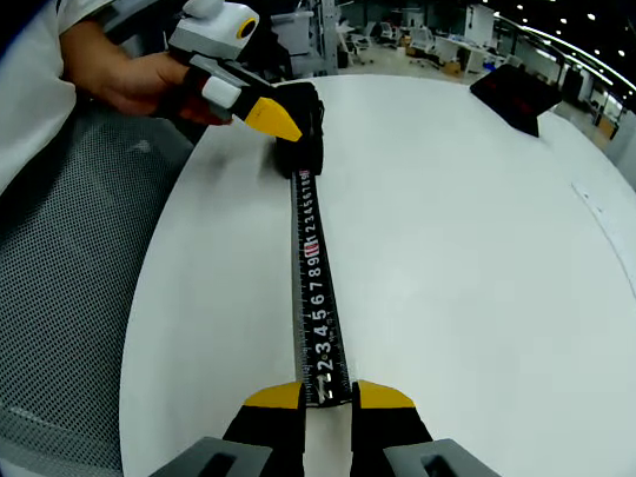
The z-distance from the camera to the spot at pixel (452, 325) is 141 millimetres.
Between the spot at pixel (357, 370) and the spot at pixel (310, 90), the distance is 237 millimetres.
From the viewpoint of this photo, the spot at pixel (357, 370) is 132 millimetres away.
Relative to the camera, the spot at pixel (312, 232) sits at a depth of 185 millimetres.
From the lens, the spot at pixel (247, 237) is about 201 millimetres away.
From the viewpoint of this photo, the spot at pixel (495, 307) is 143 millimetres away.
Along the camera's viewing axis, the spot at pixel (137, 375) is 132 millimetres out.
